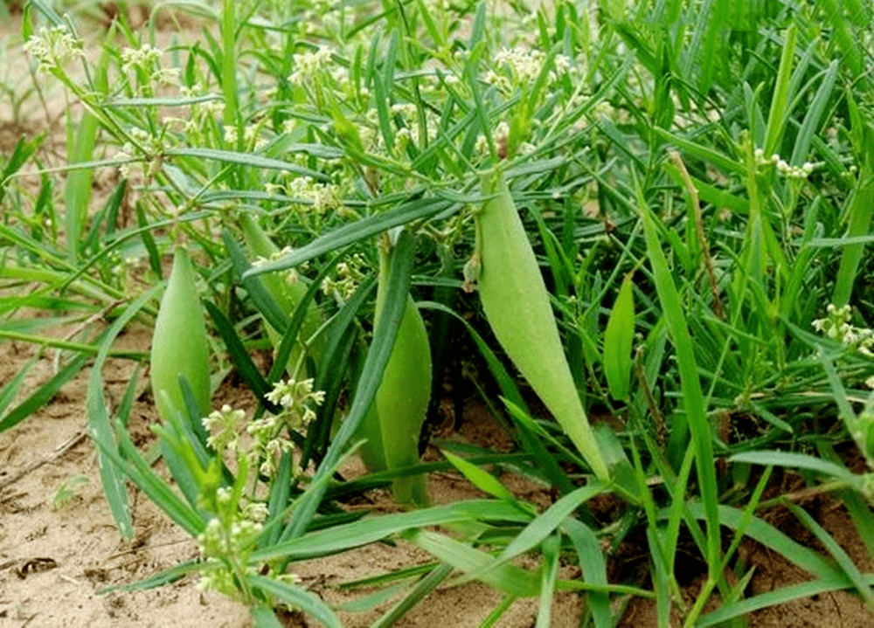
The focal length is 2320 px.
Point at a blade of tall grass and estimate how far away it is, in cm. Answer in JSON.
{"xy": [688, 384], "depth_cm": 42.0}
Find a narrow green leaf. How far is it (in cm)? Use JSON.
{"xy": [368, 376], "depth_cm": 44.6}
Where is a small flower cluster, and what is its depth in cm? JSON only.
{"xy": [286, 418], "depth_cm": 46.0}
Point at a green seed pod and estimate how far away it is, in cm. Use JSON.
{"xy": [528, 315], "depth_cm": 43.7}
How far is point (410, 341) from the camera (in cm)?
46.4
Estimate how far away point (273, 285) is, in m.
0.48
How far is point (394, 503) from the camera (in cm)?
49.3
